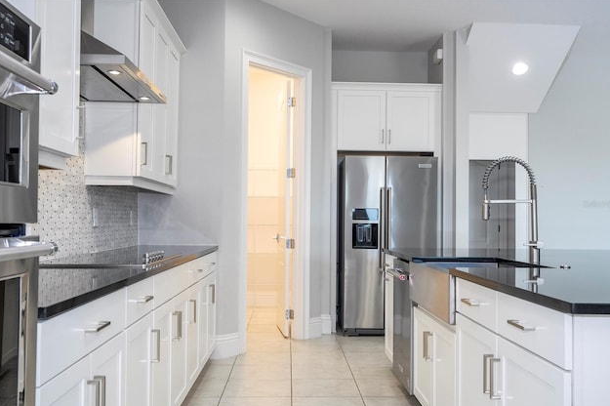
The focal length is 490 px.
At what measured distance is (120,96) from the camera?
2555mm

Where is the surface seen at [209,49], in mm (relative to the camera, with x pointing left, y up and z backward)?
(730, 1173, -3739)

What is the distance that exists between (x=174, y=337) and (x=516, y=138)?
4.14 m

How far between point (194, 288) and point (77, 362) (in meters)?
1.58

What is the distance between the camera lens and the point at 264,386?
308 centimetres

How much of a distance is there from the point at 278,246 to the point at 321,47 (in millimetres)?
1915

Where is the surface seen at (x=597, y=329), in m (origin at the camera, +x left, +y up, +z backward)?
(-0.69, -0.30, -1.16)

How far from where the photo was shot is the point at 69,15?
64.8 inches

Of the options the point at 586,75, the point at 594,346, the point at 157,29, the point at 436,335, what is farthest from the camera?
the point at 586,75

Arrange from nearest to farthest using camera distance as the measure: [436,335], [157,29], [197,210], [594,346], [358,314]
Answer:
1. [594,346]
2. [436,335]
3. [157,29]
4. [197,210]
5. [358,314]

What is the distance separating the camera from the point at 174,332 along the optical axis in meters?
2.32

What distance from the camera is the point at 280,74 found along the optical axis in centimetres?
429

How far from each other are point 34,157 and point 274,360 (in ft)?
9.72

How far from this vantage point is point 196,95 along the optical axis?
3.74 m

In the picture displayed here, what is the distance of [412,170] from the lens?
4.54 m

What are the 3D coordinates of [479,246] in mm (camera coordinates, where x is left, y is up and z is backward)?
(-1775, -441, -4970)

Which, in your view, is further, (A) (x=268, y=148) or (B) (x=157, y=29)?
(A) (x=268, y=148)

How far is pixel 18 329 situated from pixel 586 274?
170cm

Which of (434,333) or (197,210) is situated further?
(197,210)

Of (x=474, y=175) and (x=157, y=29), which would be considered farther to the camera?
(x=474, y=175)

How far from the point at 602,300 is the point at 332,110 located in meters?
3.72

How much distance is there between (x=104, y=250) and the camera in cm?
295

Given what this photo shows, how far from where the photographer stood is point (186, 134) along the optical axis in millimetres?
3734
